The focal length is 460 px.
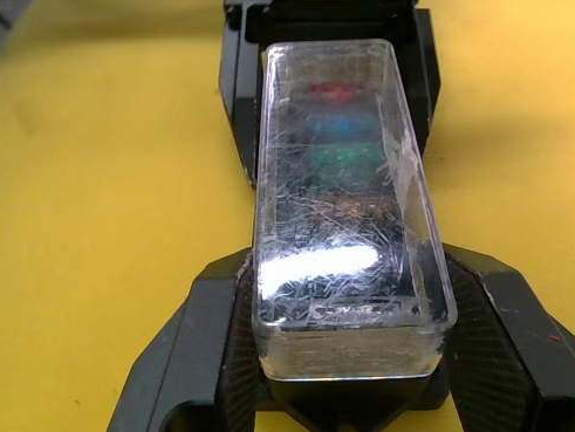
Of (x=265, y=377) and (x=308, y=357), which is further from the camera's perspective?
(x=265, y=377)

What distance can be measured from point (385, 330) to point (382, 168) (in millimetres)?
42

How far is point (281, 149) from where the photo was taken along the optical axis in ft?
0.37

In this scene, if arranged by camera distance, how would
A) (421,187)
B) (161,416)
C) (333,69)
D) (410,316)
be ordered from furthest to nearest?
(333,69), (421,187), (410,316), (161,416)

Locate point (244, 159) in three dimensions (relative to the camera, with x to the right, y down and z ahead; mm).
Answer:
(-15, -19, 158)

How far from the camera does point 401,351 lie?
8.2 centimetres

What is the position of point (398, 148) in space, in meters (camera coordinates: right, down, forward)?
(0.027, -0.016, 0.110)

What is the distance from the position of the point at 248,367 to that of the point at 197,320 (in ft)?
0.04

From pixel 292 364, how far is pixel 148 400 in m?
0.03

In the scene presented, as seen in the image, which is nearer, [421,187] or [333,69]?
[421,187]

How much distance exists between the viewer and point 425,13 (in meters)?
0.18

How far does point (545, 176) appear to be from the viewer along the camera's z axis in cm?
15.6

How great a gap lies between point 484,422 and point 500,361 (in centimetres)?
1.3

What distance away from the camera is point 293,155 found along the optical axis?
11.0 centimetres

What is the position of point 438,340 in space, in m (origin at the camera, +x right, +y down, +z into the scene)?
(0.027, 0.022, 0.079)

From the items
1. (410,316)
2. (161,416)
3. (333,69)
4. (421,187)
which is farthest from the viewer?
(333,69)

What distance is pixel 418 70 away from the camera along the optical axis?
17.1 cm

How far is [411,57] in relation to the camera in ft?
0.57

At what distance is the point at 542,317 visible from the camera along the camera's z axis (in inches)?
2.54

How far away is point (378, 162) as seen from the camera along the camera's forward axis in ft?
0.35

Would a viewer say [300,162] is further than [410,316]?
Yes

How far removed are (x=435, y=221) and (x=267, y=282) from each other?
0.04m
